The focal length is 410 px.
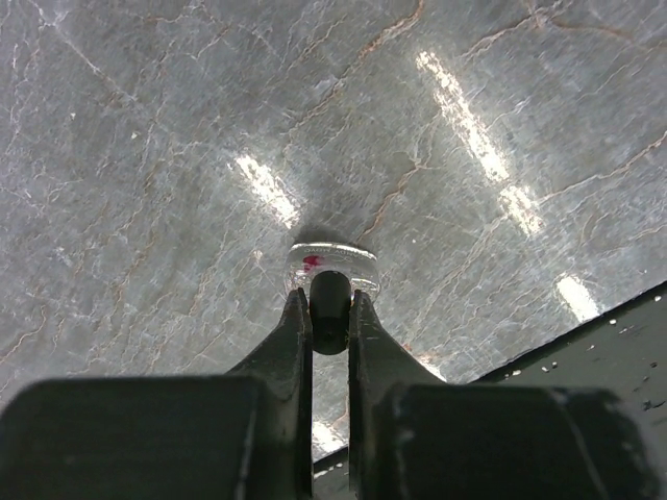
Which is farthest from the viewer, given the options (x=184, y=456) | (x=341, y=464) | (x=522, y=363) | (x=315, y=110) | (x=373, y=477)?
(x=341, y=464)

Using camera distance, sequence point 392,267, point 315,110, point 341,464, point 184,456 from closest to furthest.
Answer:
point 184,456
point 315,110
point 392,267
point 341,464

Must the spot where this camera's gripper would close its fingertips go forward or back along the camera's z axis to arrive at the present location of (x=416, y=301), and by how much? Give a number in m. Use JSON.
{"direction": "forward", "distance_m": 0.052}

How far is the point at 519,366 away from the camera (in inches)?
8.46

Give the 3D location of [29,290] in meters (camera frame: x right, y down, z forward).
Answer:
(-0.156, 0.019, 0.203)

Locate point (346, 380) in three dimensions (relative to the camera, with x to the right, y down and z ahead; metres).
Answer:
(0.004, 0.070, 0.221)

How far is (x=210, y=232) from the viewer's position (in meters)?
0.189

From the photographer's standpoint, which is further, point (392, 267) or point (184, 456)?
point (392, 267)

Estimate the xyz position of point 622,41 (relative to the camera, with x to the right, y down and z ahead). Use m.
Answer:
(0.109, -0.081, 0.156)

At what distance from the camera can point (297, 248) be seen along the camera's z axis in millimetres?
191

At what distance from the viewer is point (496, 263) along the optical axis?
0.631 ft

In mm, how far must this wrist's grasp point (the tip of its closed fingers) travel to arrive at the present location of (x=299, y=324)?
38

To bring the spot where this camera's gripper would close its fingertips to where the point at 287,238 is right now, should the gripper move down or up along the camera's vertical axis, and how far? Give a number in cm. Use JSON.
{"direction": "up", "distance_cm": 2.5}

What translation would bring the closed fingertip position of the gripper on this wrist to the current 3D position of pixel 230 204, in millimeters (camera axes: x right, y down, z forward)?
(-47, -40, 35)

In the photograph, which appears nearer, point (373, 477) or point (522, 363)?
point (373, 477)

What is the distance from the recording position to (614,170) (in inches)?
6.87

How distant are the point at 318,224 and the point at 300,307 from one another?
0.212 ft

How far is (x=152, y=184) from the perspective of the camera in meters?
0.181

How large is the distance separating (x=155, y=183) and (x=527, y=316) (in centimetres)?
18.8

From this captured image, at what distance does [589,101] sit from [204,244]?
0.580 ft

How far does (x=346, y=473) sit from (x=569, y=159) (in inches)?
8.35

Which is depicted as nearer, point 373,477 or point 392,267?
point 373,477

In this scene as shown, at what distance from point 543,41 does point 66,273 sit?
236mm

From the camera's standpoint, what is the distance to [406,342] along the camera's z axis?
21.0 cm

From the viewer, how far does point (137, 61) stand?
16.2 cm

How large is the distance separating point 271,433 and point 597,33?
18.4cm

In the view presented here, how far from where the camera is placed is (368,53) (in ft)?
0.523
